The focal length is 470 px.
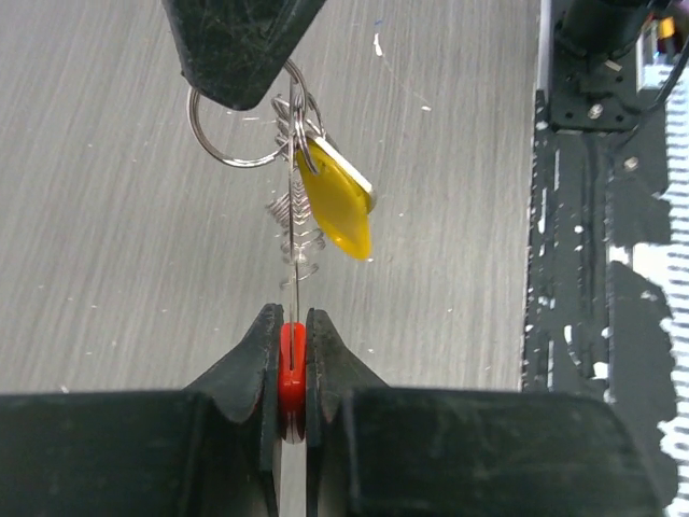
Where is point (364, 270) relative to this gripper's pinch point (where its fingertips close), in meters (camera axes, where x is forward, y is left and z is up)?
(0.257, -0.033, 0.008)

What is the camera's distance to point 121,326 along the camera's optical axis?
1.324 ft

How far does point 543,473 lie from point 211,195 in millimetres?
436

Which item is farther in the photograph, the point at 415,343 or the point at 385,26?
the point at 385,26

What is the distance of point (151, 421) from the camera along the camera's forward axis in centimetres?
3.2

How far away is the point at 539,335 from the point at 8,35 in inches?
26.25

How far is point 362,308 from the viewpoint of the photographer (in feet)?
1.296

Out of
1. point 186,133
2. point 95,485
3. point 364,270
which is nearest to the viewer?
point 95,485

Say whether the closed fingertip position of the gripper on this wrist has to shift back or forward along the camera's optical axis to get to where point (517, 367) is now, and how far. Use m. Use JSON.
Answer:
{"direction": "forward", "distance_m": 0.225}

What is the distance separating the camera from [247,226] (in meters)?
0.426

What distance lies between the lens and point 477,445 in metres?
0.033

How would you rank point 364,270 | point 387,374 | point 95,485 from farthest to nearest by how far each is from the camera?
point 364,270, point 387,374, point 95,485

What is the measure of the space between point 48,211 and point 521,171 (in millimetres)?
456

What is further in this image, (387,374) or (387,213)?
(387,213)

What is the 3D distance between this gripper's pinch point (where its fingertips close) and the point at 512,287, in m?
0.288

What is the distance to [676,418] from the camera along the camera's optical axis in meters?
0.354

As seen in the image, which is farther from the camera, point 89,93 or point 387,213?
point 89,93

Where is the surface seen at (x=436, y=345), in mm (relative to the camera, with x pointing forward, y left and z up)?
(382, -73, -70)

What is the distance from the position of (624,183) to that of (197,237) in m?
0.374

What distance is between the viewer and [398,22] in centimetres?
48.3

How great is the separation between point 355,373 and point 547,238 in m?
0.353

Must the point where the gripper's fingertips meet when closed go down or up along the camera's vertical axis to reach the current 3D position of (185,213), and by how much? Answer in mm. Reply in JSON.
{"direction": "up", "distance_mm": 62}

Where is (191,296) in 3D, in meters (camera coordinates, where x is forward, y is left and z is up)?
(0.408, 0.139, -0.034)

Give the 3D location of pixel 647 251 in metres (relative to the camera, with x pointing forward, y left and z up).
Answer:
(0.392, -0.240, 0.005)

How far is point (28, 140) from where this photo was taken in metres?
0.474

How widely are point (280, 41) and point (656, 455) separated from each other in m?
0.397

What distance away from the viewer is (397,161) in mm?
434
